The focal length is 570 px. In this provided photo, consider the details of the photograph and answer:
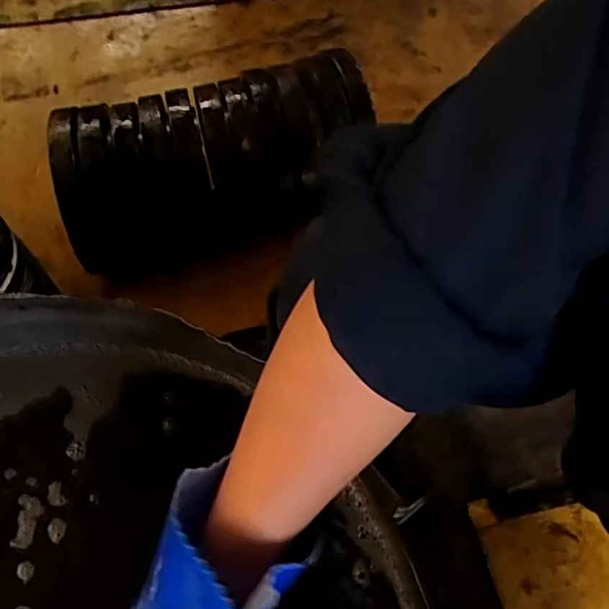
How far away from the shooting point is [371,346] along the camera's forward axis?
236mm

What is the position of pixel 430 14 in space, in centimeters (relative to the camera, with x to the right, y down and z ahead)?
(26.9, -62.2, 123.1)

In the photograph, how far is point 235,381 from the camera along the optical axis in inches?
19.24

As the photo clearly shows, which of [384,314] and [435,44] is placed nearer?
[384,314]

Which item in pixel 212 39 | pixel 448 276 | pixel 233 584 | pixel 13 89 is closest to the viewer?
pixel 448 276

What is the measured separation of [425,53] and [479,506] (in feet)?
2.99

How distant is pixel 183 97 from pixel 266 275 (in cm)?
26.7

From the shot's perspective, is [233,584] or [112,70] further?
[112,70]

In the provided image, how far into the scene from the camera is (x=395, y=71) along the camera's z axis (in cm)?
115.5

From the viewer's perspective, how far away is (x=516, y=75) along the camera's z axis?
18.9cm

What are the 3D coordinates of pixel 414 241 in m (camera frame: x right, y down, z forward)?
(0.041, -0.024, 0.215)

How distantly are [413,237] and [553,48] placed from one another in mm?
75

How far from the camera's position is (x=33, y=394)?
1.582 feet

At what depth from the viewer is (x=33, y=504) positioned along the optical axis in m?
0.45

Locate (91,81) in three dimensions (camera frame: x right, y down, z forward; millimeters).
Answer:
(-376, -394, 1016)

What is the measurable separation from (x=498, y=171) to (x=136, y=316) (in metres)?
0.32

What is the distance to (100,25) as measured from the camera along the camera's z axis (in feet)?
3.53

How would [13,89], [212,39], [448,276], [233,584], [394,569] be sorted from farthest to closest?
[212,39], [13,89], [394,569], [233,584], [448,276]

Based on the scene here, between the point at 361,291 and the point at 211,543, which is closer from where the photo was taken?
the point at 361,291

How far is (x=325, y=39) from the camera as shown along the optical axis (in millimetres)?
1124

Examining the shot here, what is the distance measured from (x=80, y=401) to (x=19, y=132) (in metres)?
0.68

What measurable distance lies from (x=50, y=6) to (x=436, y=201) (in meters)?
1.15

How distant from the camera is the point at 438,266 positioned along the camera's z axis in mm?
215
